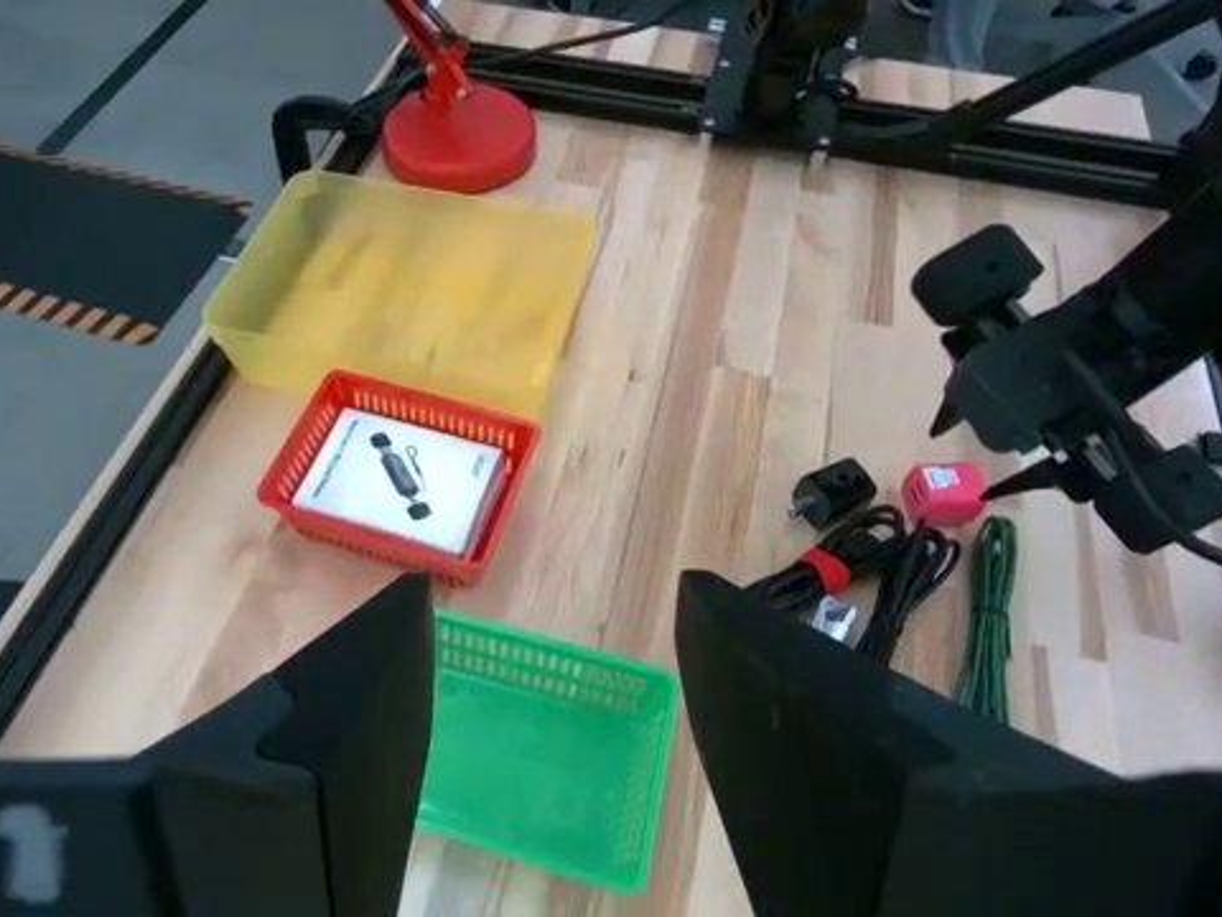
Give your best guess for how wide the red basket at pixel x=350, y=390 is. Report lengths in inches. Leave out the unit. 6.0
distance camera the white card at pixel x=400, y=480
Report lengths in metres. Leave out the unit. 0.535
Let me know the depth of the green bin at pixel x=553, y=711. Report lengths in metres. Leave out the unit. 0.484
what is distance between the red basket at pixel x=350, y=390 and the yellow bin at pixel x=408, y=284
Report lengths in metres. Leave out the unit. 0.164
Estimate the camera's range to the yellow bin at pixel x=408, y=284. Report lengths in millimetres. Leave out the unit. 694
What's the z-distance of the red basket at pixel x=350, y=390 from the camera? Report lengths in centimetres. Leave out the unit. 56.9
